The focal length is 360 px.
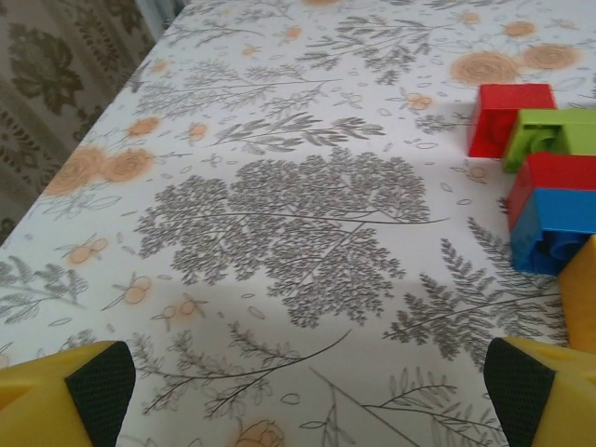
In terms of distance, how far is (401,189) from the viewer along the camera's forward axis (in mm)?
188

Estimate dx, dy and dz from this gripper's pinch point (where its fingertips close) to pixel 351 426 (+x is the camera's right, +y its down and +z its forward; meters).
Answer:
(0.016, 0.038, 0.035)

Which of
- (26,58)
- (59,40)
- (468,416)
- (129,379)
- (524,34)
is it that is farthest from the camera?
(59,40)

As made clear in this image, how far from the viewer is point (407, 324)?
5.77 inches

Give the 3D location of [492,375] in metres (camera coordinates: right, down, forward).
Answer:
(0.048, 0.039, 0.091)

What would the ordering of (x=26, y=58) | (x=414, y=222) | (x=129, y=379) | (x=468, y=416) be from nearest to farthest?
(x=129, y=379) → (x=468, y=416) → (x=414, y=222) → (x=26, y=58)

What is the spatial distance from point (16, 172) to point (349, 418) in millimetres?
303

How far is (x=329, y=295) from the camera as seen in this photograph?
0.160 meters

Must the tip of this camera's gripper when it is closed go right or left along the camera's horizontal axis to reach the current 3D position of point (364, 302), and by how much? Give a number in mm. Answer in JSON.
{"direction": "right", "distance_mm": 25}

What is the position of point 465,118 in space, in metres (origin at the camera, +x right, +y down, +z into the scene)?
(0.096, -0.062, 0.211)

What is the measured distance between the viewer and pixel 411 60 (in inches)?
10.02

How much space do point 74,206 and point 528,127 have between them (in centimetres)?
25.2

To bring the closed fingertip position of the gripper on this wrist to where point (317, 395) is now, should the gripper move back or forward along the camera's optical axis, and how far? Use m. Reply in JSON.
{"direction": "forward", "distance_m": 0.043}

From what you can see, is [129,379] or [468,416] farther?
[468,416]

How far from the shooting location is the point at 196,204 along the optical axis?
0.206 meters

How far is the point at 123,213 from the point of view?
0.692 feet

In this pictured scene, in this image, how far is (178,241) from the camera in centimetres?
19.2

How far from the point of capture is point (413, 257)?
16.4cm

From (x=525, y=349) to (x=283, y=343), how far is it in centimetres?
9.3

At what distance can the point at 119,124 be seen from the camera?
0.267 m

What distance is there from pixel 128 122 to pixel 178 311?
0.169m

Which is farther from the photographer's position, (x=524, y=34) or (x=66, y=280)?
(x=524, y=34)

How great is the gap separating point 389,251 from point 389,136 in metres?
0.079

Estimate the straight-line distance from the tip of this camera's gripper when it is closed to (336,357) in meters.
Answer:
0.055

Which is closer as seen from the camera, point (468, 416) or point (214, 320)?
point (468, 416)

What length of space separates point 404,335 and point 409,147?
108 millimetres

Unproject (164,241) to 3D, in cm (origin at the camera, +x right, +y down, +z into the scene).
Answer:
(-7.3, 0.9, 19.3)
